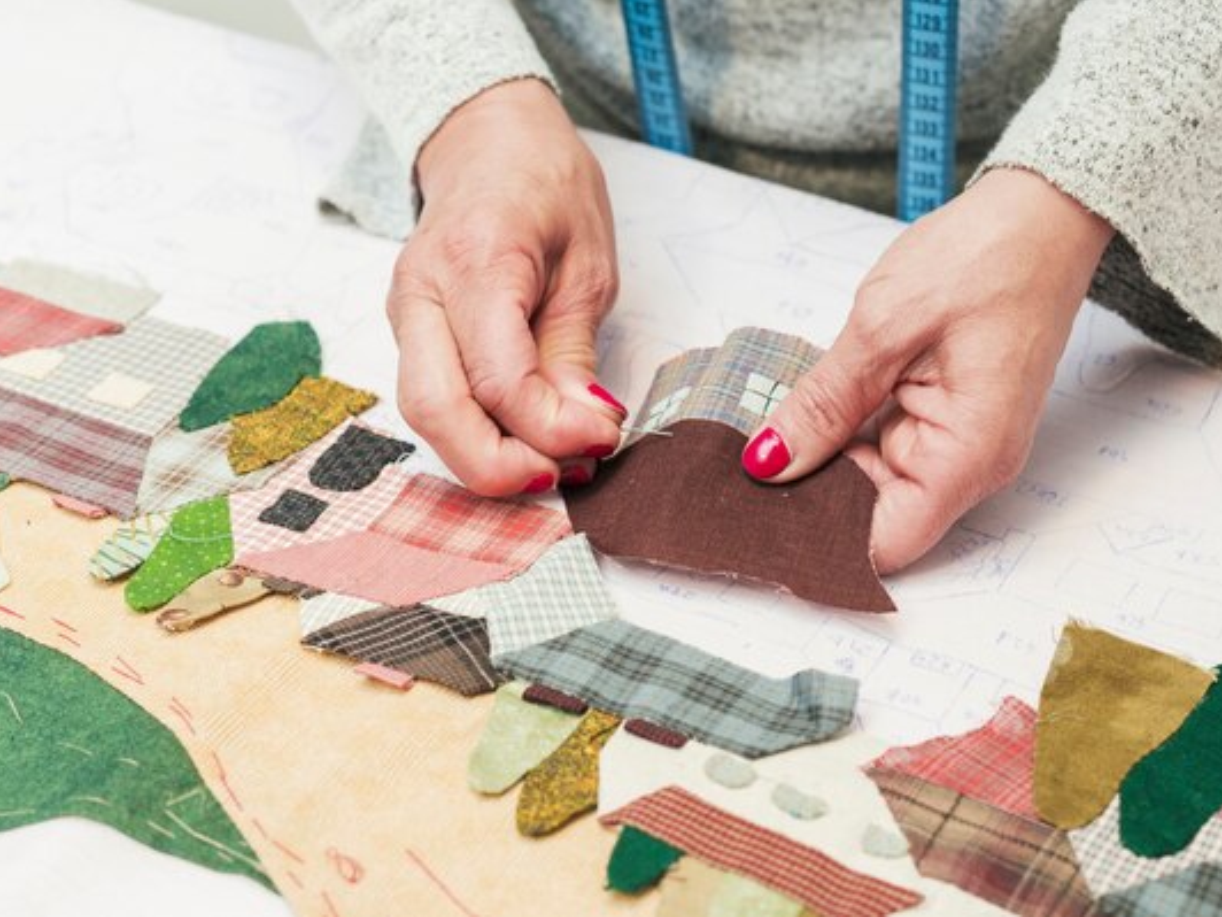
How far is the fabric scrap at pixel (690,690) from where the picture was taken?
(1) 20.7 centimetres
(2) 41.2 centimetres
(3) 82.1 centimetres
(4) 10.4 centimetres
3
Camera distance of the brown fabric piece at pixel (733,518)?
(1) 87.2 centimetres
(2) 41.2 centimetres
1
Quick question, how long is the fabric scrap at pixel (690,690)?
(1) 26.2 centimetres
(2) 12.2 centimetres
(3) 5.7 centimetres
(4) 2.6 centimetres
2
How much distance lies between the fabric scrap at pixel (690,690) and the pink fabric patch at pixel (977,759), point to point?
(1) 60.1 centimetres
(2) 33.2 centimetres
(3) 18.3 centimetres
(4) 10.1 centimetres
4
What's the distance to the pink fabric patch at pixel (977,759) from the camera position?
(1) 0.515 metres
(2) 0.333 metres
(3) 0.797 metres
3
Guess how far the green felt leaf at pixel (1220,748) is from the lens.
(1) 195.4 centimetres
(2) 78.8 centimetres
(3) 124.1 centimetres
2
